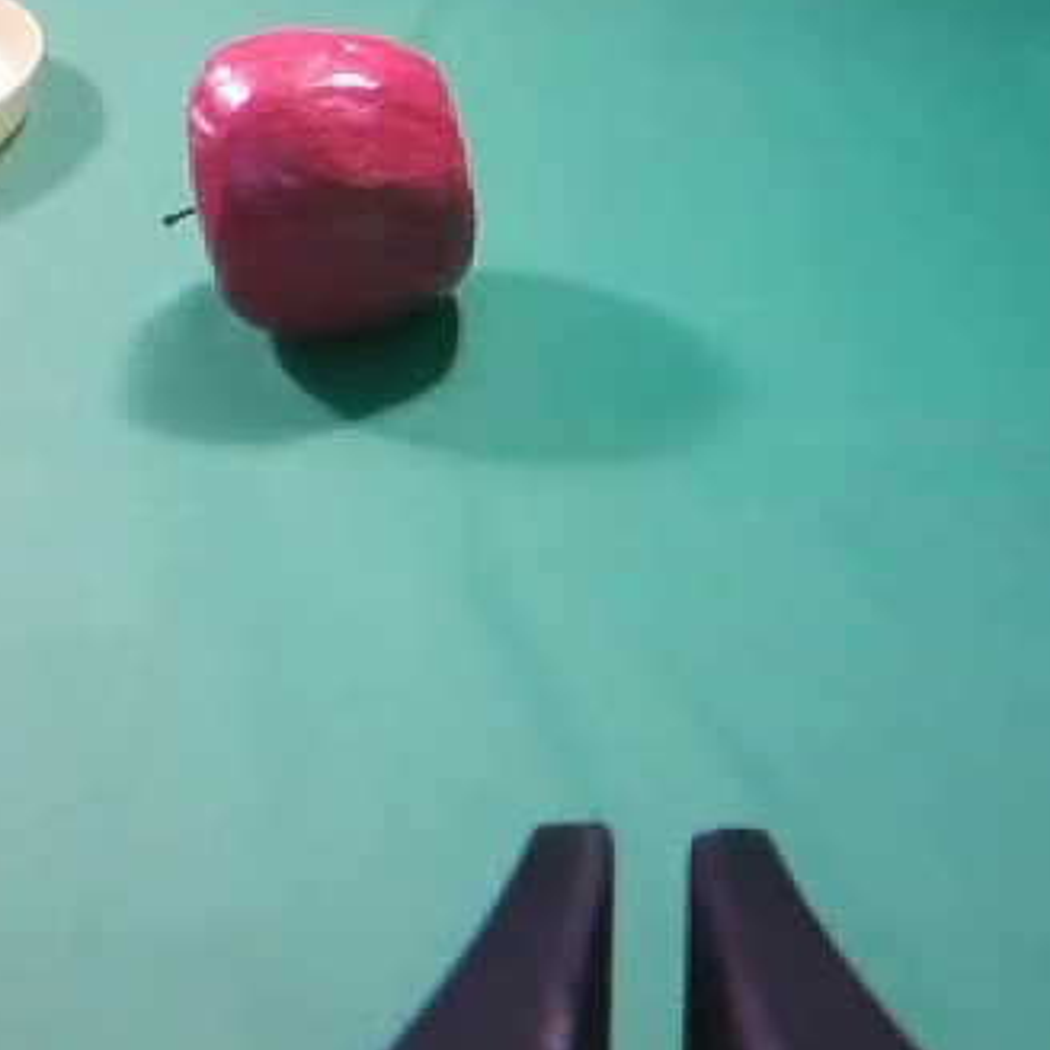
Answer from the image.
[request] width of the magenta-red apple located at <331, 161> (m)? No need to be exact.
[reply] approximately 0.07 m
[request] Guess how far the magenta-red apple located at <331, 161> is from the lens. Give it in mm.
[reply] approximately 382 mm
